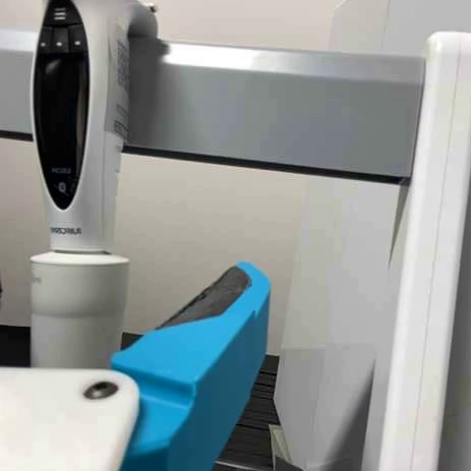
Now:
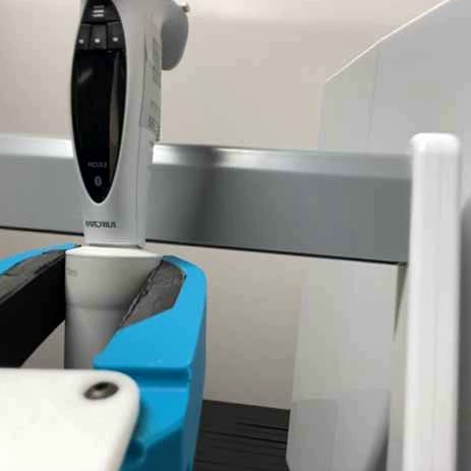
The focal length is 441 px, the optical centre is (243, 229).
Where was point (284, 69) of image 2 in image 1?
[293, 7]
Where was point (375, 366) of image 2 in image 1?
[368, 306]
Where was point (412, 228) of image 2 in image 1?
[420, 140]
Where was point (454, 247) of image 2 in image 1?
[465, 161]
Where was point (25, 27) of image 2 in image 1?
out of view
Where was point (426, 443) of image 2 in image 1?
[417, 370]
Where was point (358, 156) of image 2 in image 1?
[365, 57]
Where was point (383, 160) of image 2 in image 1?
[392, 62]
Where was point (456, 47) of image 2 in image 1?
out of view
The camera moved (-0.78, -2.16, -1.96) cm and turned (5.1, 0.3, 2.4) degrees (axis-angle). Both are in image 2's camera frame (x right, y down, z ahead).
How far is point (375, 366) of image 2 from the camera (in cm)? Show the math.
Same point in image 1: (368, 306)
Lens distortion: small
Without the rotation = (368, 306) rotated by (-5.1, -0.3, -2.4) degrees = (372, 342)
Shift in y = 342 - 366 = -24 px
Pixels from centre = 342 - 229 = 113 px
Depth = (focal length × move down - pixels from centre × move ahead) / shift = (441 × (-2.16) - 113 × (-1.96)) / (-24) = (-952.56 - (-221.48)) / (-24) = -731.08 / (-24) = 30.5 cm
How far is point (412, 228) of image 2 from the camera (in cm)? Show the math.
Same point in image 1: (420, 140)
Lens distortion: small
Without the rotation = (420, 140) rotated by (-5.1, -0.3, -2.4) degrees = (412, 173)
Shift in y = 173 - 228 = -55 px
Pixels from centre = 173 - 229 = -56 px
Depth = (focal length × move down - pixels from centre × move ahead) / shift = (441 × (-2.16) - (-56) × (-1.96)) / (-55) = (-952.56 - 109.76) / (-55) = -1062.32 / (-55) = 19.3 cm
